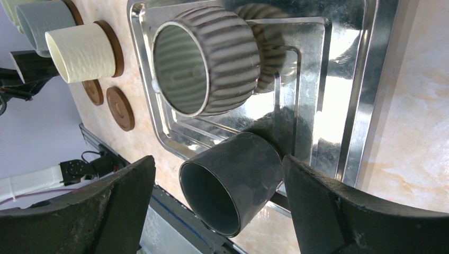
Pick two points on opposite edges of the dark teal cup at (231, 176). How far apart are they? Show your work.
Real span: about 8.1 cm
Edge pixels: (214, 146), (254, 215)
Apparent span = sqrt((254 - 214)^2 + (215 - 146)^2) = 80 px
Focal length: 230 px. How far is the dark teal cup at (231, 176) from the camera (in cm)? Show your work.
Depth = focal length * real span / apparent span = 230 * 8.1 / 80 = 23.3 cm
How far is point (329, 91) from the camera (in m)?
0.196
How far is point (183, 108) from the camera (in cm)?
22.7
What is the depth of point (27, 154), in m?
0.836
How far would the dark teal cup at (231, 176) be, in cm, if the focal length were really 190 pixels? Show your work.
Depth = focal length * real span / apparent span = 190 * 8.1 / 80 = 19.2 cm
